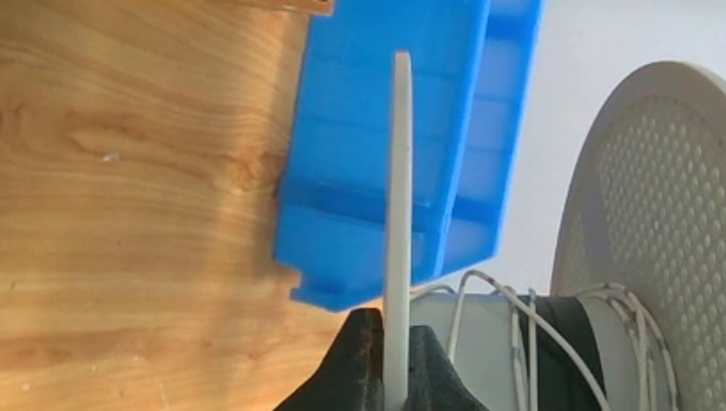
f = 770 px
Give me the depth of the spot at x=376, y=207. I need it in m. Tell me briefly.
The spot at x=376, y=207 sits 0.455 metres from the camera.
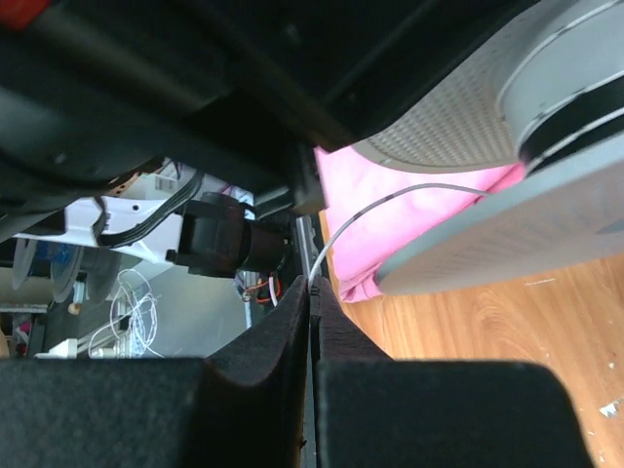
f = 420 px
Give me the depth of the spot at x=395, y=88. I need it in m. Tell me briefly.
The spot at x=395, y=88 sits 0.107 metres from the camera.
